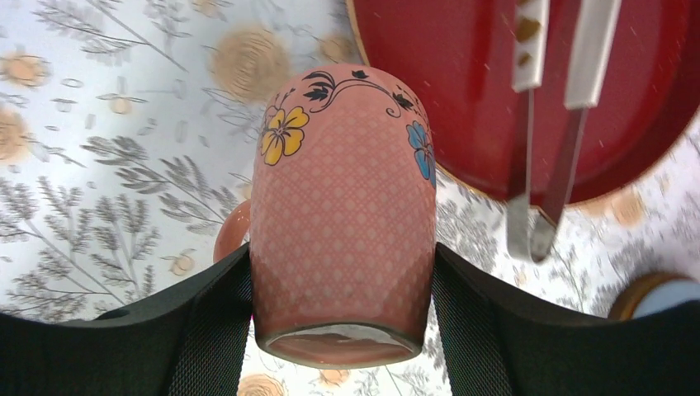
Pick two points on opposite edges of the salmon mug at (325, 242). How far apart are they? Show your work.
True size ~ 11.6 cm
Edges: (313, 366), (343, 65)
Apparent size = sqrt((343 - 313)**2 + (366 - 65)**2) = 302 px
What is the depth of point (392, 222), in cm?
11.0
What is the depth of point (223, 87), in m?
0.213
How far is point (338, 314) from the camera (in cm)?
9.6
